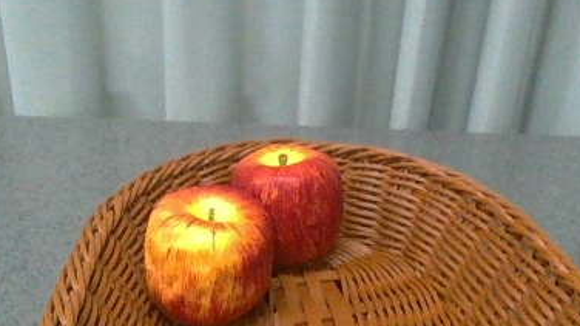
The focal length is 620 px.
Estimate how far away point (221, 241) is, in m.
0.295
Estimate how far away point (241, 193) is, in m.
0.330
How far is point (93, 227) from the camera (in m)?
0.326
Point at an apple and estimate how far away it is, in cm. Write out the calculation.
Position in the image: (295, 179)
Opposite edges: (269, 145), (326, 253)
Size in pixels = √((326 - 269)² + (253 - 145)²) = 122 px
Physical size ≈ 7.4 cm
Depth = focal length × physical size / size in pixels = 620 × 7.4 / 122 = 37.6 cm
